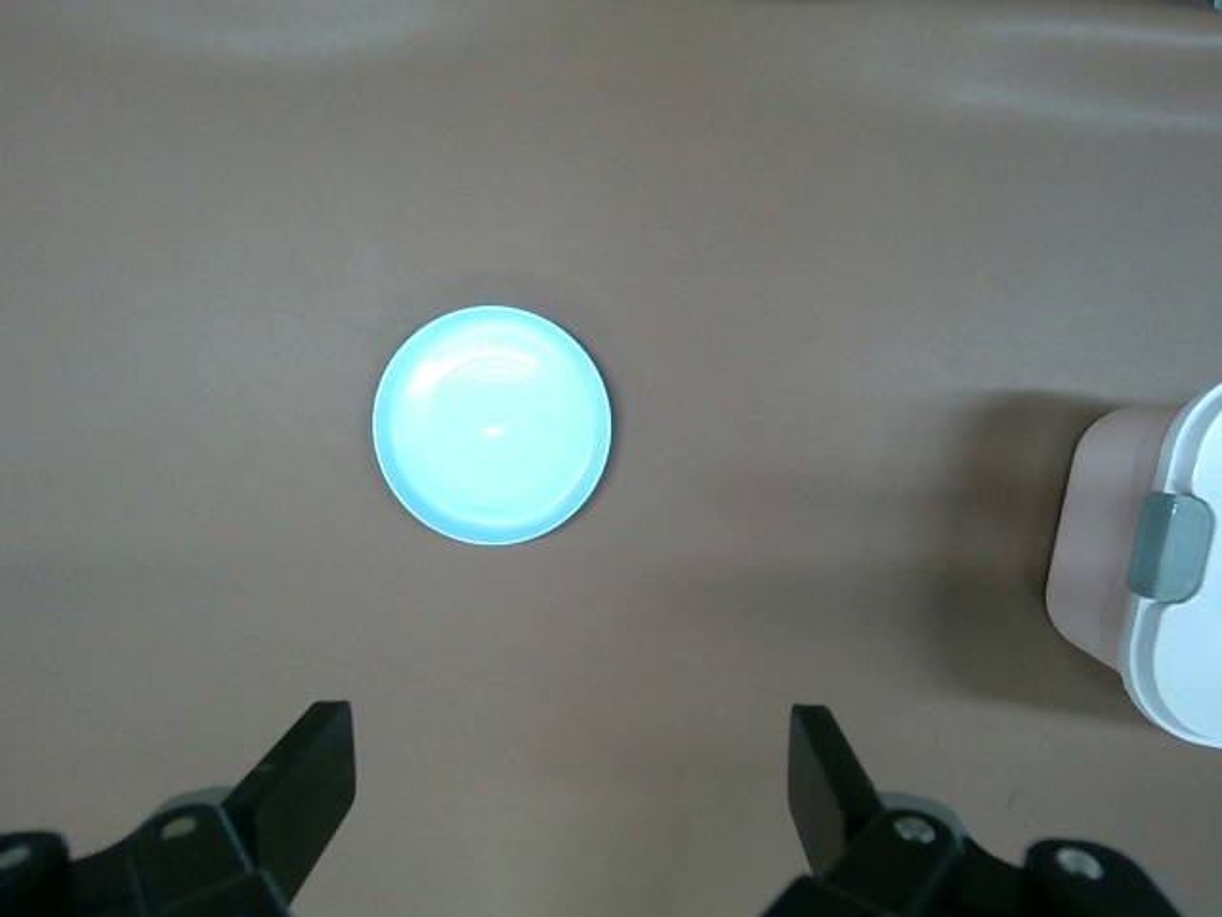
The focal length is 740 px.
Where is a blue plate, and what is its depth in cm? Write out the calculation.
Location: (489, 405)
Endpoints: (373, 425), (610, 425)
Apparent size = 610 - 373 = 237 px
True size: about 18.6 cm
Depth = focal length * true size / apparent size = 740 * 18.6 / 237 = 58.1 cm
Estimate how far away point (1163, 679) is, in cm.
45.0
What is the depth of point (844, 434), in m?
0.594
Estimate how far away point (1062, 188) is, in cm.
57.8
